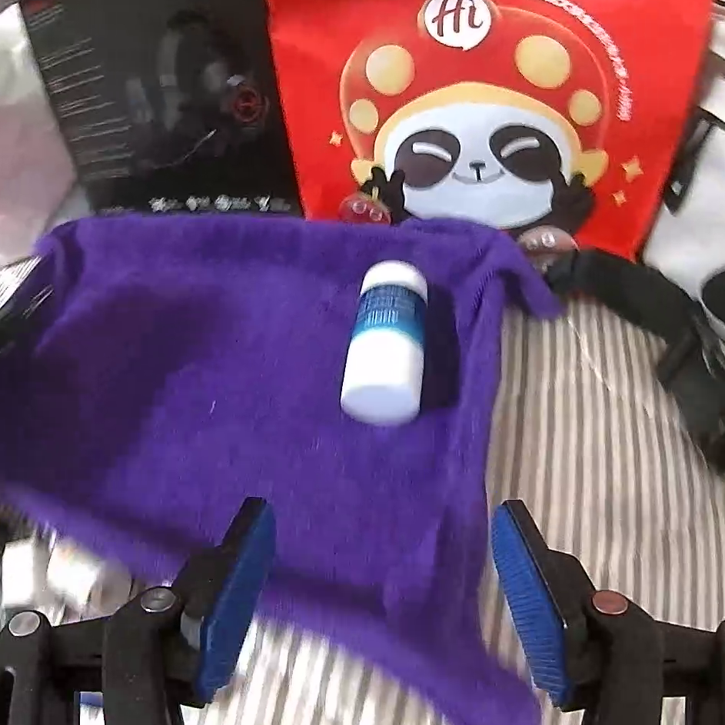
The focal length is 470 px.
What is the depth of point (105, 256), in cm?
30.5
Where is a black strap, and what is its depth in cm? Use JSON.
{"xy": [706, 365], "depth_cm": 19.9}
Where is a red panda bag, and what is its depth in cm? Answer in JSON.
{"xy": [490, 58], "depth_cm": 19.1}
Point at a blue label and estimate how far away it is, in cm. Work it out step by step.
Position in the image: (391, 310)
Edge pixels: (358, 308), (425, 316)
Apparent span = √((425 − 358)² + (316 − 308)²) = 67 px
Physical span ≈ 3.4 cm
Distance from the camera = focal length × physical span / apparent span = 470 × 3.4 / 67 = 23.9 cm
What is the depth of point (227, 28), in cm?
20.9
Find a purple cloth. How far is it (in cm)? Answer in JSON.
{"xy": [190, 358], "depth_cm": 25.8}
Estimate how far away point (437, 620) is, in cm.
14.4
